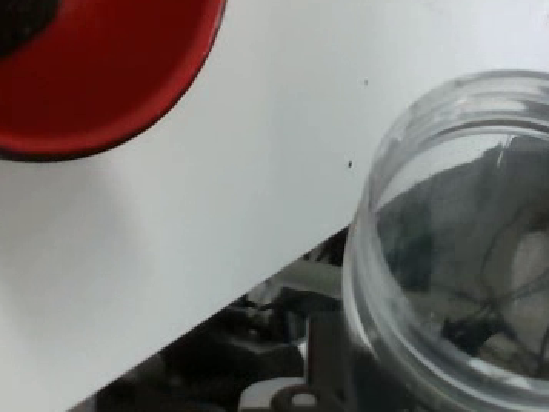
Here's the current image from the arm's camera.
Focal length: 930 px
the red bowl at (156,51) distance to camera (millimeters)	348
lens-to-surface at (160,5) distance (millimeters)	356
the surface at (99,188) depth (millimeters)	392
